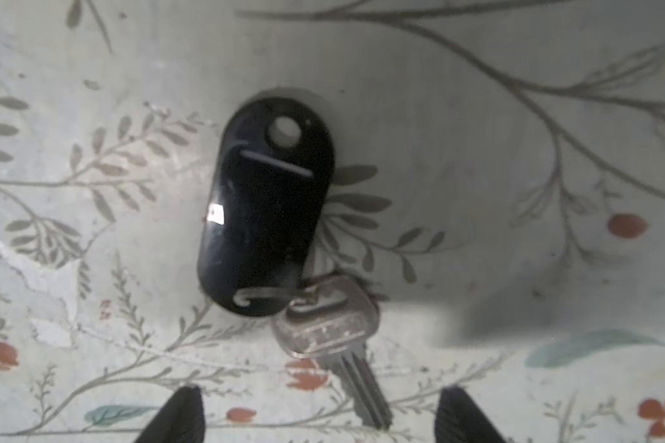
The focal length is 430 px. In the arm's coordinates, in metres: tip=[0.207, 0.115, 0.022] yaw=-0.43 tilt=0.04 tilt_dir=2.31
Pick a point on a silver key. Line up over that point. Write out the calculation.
Silver key: pixel (329, 330)
Where the gripper would land: (319, 362)
Gap right in the image ≈ 0.002 m
Gap up in the image ≈ 0.011 m
Image right, in the arm's axes = (cos(yaw), sin(yaw)) = (cos(-0.43), sin(-0.43)) = (0.909, -0.417)
Image up, in the arm's axes = (-sin(yaw), cos(yaw)) = (0.417, 0.909)
Move = gap right × image right + gap up × image up = 0.002 × (0.909, -0.417) + 0.011 × (0.417, 0.909) = (0.006, 0.009) m
Goal = tip + move = (0.207, 0.115) + (0.006, 0.009) = (0.213, 0.124) m
Length of the move = √(0.006² + 0.009²) = 0.011 m
Lined up already (within 0.02 m)? 0.011 < 0.02, so yes
